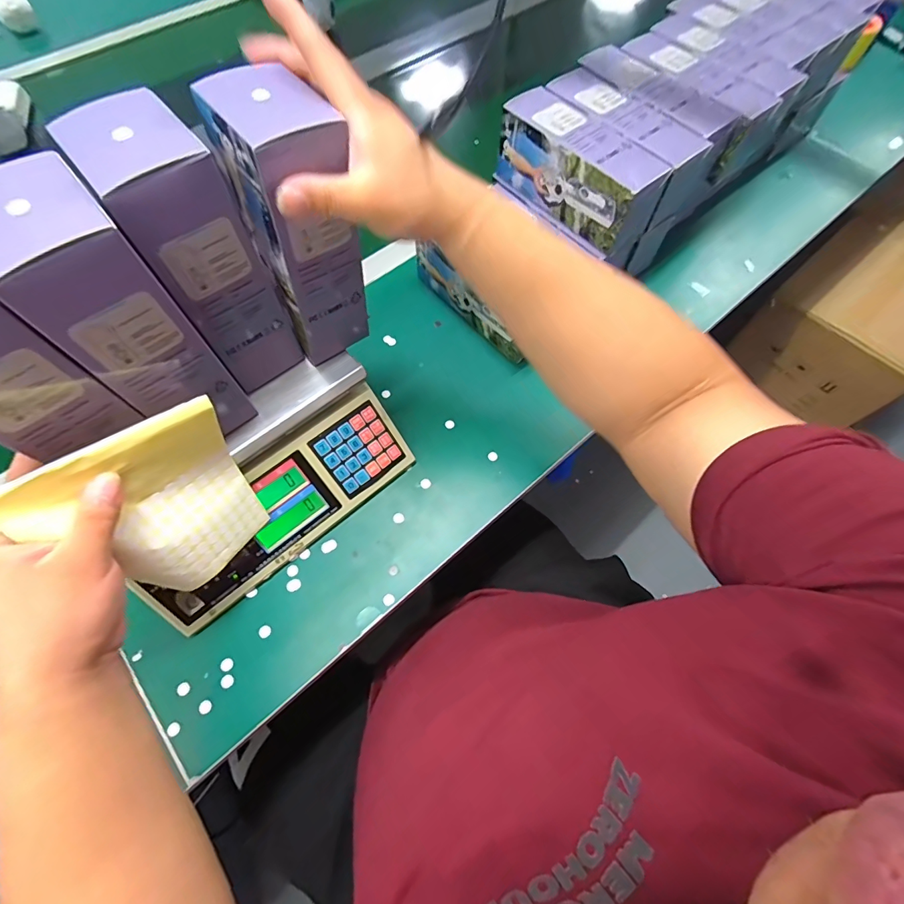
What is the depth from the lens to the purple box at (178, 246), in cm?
33.7
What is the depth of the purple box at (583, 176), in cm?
52.4
